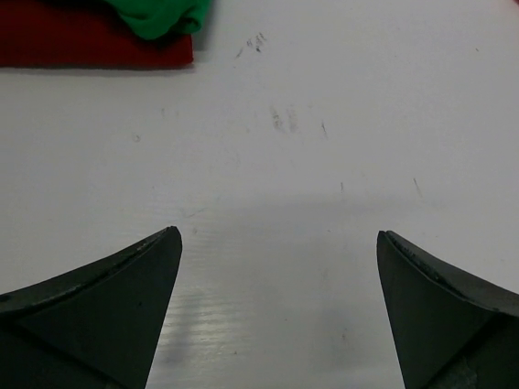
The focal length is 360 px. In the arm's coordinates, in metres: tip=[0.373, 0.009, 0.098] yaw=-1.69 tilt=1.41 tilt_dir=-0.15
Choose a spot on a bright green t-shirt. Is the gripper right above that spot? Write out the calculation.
Bright green t-shirt: pixel (157, 4)
Spot straight below the gripper: (255, 289)
Gap right in the image ≈ -0.084 m
Gap up in the image ≈ 0.174 m
Image right, in the arm's axes = (cos(yaw), sin(yaw)) = (cos(-1.69), sin(-1.69)) = (-0.119, -0.993)
Image up, in the arm's axes = (-sin(yaw), cos(yaw)) = (0.993, -0.119)
Move = gap right × image right + gap up × image up = -0.084 × (-0.119, -0.993) + 0.174 × (0.993, -0.119) = (0.183, 0.063) m
Goal = tip + move = (0.373, 0.009) + (0.183, 0.063) = (0.556, 0.072) m
Length of the move = √(0.183² + 0.063²) = 0.194 m
Lined up (within 0.02 m)? 0.194 ≥ 0.02, so no
